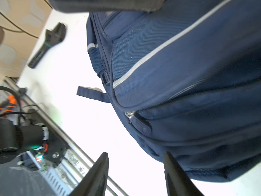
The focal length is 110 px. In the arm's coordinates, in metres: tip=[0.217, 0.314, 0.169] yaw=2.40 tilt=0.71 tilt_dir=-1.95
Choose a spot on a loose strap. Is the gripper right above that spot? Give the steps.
Loose strap: pixel (90, 94)
Spot straight below the gripper: (155, 133)
Gap right in the picture ≈ -0.171 m
Gap up in the picture ≈ 0.092 m
Picture right, in the arm's axes = (cos(yaw), sin(yaw)) = (cos(2.40), sin(2.40)) = (-0.737, 0.675)
Picture up, in the arm's axes = (-sin(yaw), cos(yaw)) = (-0.675, -0.737)
Move = gap right · picture right + gap up · picture up = -0.171 · (-0.737, 0.675) + 0.092 · (-0.675, -0.737) = (0.064, -0.183) m
New position = tip + move = (0.217, 0.314) + (0.064, -0.183) = (0.281, 0.131) m
Distance to move = √(0.064² + (-0.183)²) = 0.194 m
Lined up (within 0.02 m)? 0.194 ≥ 0.02, so no
